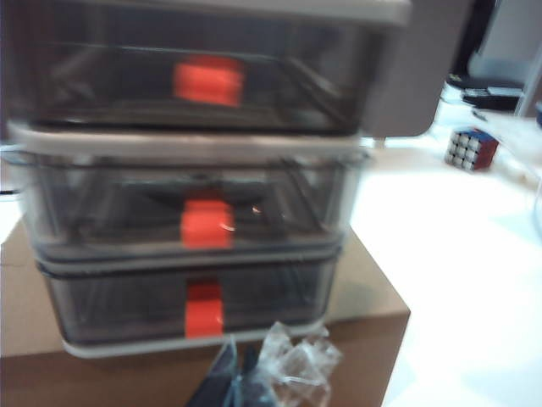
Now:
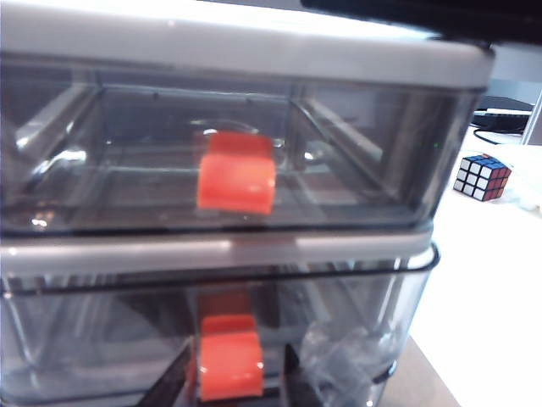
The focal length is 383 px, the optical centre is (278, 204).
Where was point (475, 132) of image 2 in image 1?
[471, 109]
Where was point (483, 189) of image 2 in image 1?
[470, 161]
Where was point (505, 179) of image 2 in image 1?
[492, 150]
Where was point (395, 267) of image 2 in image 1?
[335, 167]
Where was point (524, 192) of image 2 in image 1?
[510, 161]
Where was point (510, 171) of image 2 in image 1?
[497, 143]
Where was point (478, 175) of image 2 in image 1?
[466, 148]
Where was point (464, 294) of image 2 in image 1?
[442, 250]
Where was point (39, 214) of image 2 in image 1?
[73, 111]
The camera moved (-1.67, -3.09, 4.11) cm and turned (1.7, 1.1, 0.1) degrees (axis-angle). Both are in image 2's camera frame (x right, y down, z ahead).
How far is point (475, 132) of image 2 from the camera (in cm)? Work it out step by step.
In image 1: (471, 109)
Lens distortion: small
Without the rotation = (471, 109) rotated by (-1.7, -1.1, -0.1) degrees = (460, 121)
Shift in x = 460 - 475 = -15 px
Pixels from centre = 460 - 278 = 182 px
Depth = (focal length * move right - pixels from centre * move ahead) / shift = (383 * (-1.67) - 182 * 4.11) / (-15) = (-639.61 - 748.02) / (-15) = -1387.63 / (-15) = 92.5 cm
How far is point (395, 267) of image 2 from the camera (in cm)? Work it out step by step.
In image 1: (335, 167)
Lens distortion: small
Without the rotation = (335, 167) rotated by (-1.7, -1.1, -0.1) degrees = (327, 178)
Shift in y = 178 - 267 = -89 px
Pixels from centre = 178 - 204 = -26 px
Depth = (focal length * move down - pixels from centre * move ahead) / shift = (383 * (-3.09) - (-26) * 4.11) / (-89) = (-1183.47 - (-106.86)) / (-89) = -1076.61 / (-89) = 12.1 cm
